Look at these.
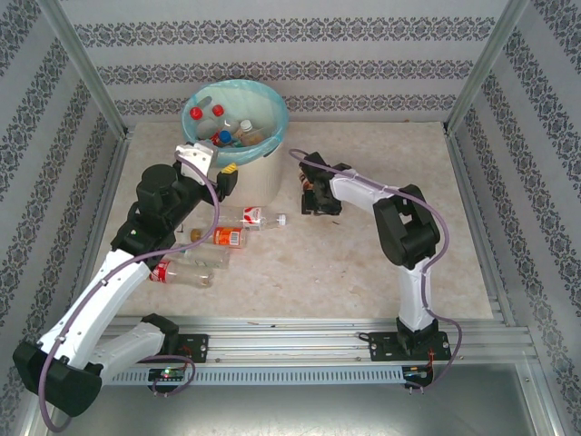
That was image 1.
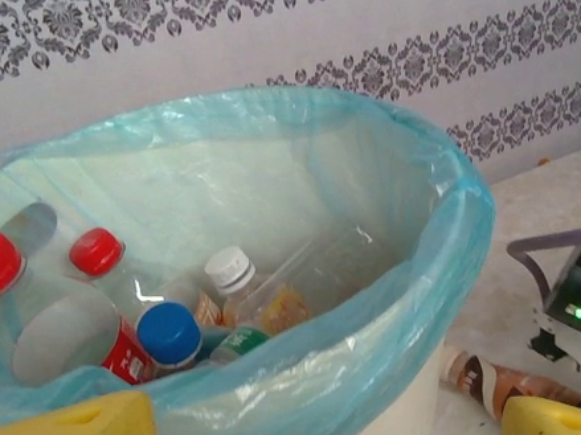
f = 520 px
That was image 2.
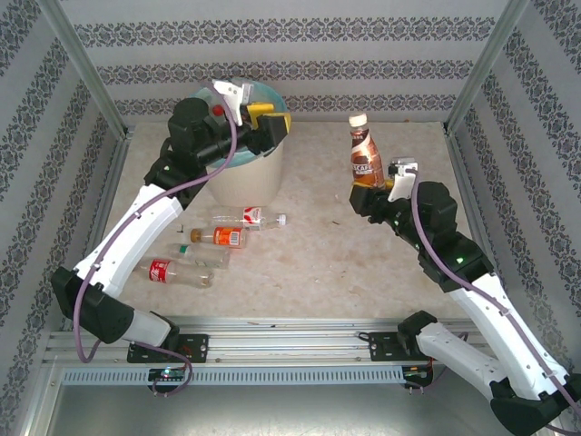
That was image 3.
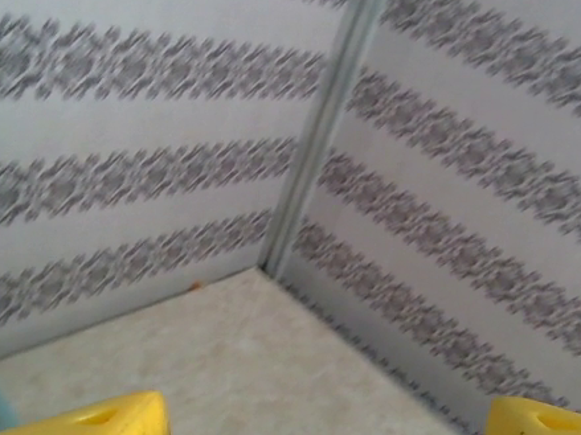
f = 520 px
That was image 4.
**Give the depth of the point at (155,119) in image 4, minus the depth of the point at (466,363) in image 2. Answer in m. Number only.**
0.15

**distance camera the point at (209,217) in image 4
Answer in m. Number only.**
0.77

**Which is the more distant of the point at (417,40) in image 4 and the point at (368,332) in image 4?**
point at (368,332) in image 4

